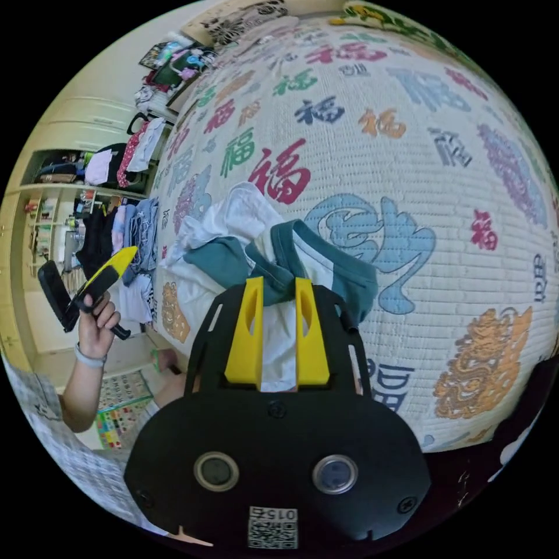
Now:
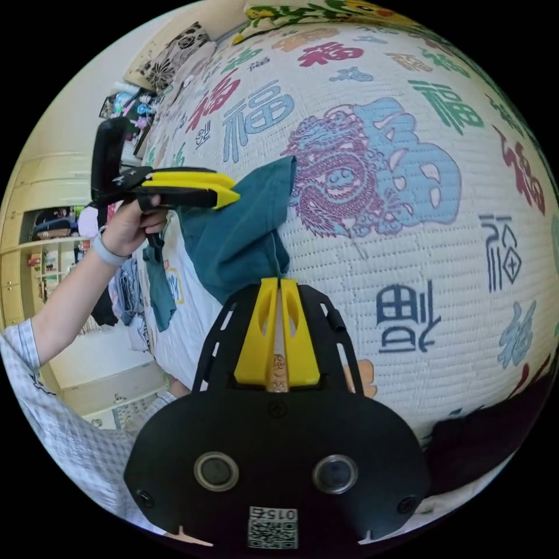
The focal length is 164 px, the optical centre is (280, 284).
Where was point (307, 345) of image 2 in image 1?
moved
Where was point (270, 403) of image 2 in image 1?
on the gripper
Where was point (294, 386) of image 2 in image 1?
on the gripper
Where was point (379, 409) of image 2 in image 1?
on the gripper
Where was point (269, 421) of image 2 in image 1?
on the gripper
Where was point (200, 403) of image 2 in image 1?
on the gripper
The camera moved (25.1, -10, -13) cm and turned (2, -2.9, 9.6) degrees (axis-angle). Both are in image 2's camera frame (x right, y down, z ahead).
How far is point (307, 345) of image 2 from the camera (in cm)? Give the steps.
In image 1: it moved, so can't triangulate
Estimated depth ≈ 7.2 cm
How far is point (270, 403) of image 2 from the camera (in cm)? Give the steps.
In image 1: it moves with the camera, so can't triangulate
Estimated depth ≈ 4.6 cm
